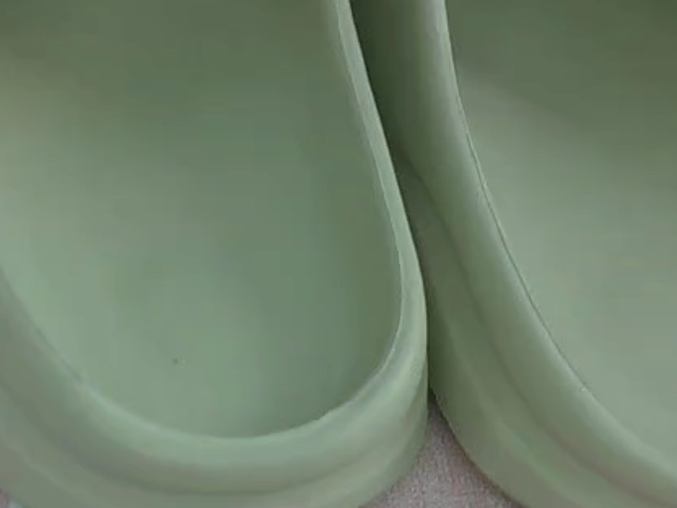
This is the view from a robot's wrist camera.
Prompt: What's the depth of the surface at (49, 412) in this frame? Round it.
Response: 23 cm.

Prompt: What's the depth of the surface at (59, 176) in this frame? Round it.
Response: 29 cm.

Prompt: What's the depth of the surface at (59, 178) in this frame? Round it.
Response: 29 cm.

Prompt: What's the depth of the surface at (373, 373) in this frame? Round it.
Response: 25 cm.

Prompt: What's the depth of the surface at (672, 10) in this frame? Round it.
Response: 35 cm.

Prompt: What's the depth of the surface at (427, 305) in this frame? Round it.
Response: 27 cm.

